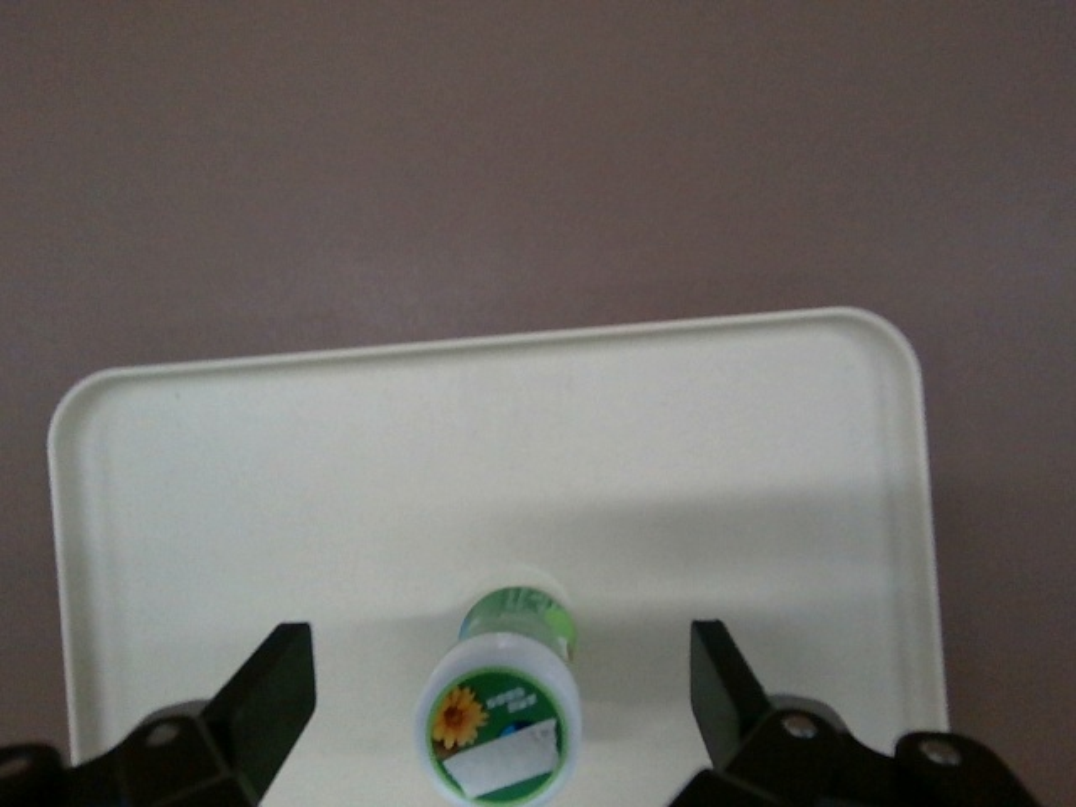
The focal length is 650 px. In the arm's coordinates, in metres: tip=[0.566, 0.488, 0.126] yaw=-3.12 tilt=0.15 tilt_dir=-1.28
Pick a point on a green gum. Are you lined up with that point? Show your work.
Green gum: at (500, 722)
Spot straight below the gripper: (539, 527)
Gap right in the image ≈ -0.008 m
Gap up in the image ≈ -0.047 m
Image right, in the arm's axes = (cos(yaw), sin(yaw)) = (cos(-3.12), sin(-3.12)) = (-1.000, -0.022)
Image up, in the arm's axes = (-sin(yaw), cos(yaw)) = (0.022, -1.000)
Move = gap right × image right + gap up × image up = -0.008 × (-1.000, -0.022) + (-0.047) × (0.022, -1.000) = (0.007, 0.047) m
Goal = tip + move = (0.566, 0.488) + (0.007, 0.047) = (0.573, 0.535) m
Length of the move = √(0.007² + 0.047²) = 0.048 m
Lined up (within 0.02 m)? 0.048 ≥ 0.02, so no
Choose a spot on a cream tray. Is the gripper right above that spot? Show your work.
Cream tray: at (506, 454)
Spot straight below the gripper: (539, 527)
Gap right in the image ≈ -0.014 m
Gap up in the image ≈ 0.033 m
Image right, in the arm's axes = (cos(yaw), sin(yaw)) = (cos(-3.12), sin(-3.12)) = (-1.000, -0.022)
Image up, in the arm's axes = (-sin(yaw), cos(yaw)) = (0.022, -1.000)
Move = gap right × image right + gap up × image up = -0.014 × (-1.000, -0.022) + 0.033 × (0.022, -1.000) = (0.015, -0.033) m
Goal = tip + move = (0.566, 0.488) + (0.015, -0.033) = (0.581, 0.455) m
Length of the move = √(0.015² + (-0.033)²) = 0.036 m
Lined up (within 0.02 m)? 0.036 ≥ 0.02, so no
